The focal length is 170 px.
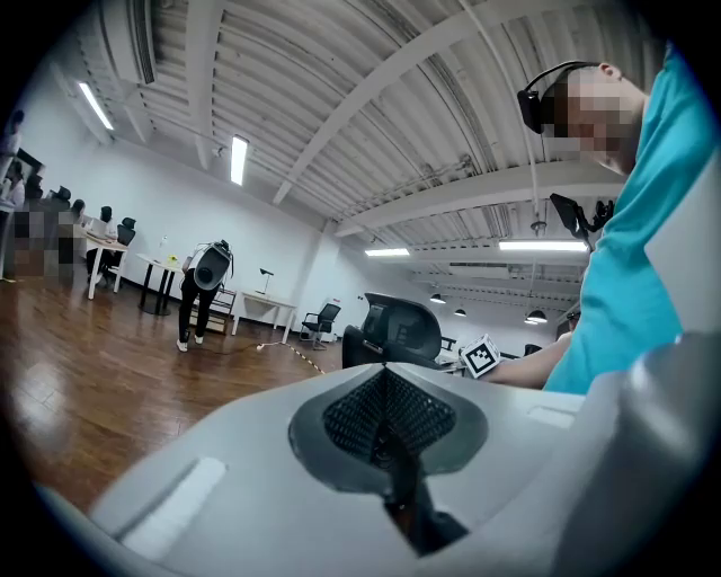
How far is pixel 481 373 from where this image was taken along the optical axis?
0.970 feet

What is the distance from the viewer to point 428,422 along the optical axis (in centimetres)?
6.3

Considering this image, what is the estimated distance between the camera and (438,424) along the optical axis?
59mm

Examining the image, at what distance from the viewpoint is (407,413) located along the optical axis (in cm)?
7.5

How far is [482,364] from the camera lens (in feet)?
0.986
